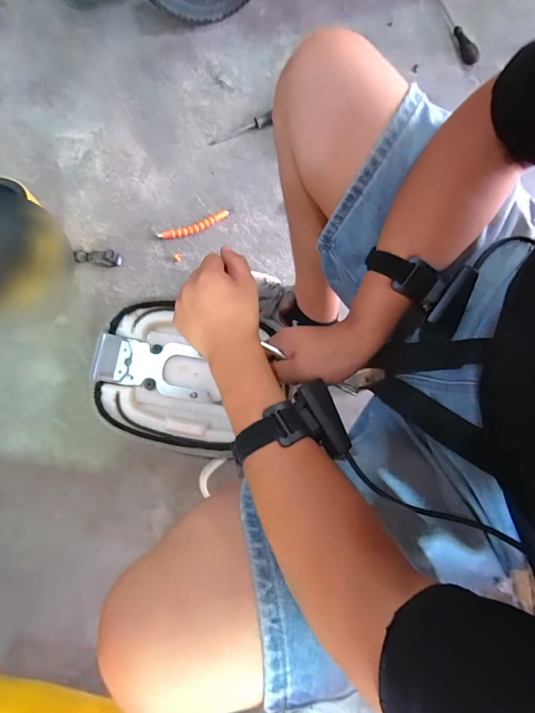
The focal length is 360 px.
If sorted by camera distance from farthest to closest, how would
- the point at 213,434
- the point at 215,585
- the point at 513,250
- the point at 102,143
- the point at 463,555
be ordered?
the point at 102,143, the point at 213,434, the point at 513,250, the point at 463,555, the point at 215,585

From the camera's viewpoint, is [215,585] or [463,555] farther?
[463,555]

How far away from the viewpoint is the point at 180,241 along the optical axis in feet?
2.568

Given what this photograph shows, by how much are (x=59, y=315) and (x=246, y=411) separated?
0.622m

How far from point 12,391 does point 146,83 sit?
80.6 centimetres

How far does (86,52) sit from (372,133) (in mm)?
898

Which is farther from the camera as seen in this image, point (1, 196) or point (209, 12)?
point (209, 12)

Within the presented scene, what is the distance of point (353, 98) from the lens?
14.22 inches

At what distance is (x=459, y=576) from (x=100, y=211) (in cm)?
88.3

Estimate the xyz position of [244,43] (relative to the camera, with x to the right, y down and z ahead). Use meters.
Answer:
(-0.065, -0.825, 0.874)

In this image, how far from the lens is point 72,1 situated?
32.61 inches

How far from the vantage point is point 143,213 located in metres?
0.789

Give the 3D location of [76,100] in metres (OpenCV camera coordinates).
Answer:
(-0.480, -0.642, 0.803)

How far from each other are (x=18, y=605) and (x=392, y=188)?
0.904 m

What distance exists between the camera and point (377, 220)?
15.73 inches

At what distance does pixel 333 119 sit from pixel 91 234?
63.0 cm

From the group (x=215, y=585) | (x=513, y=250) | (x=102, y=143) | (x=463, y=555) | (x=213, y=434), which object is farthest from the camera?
(x=102, y=143)

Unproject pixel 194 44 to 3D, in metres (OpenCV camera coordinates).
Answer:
(-0.194, -0.822, 0.863)

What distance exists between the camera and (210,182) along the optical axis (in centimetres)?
81.4

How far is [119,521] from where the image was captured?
679 mm

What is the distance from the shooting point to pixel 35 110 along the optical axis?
0.793m

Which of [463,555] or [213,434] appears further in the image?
[213,434]

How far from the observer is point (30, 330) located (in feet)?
2.395
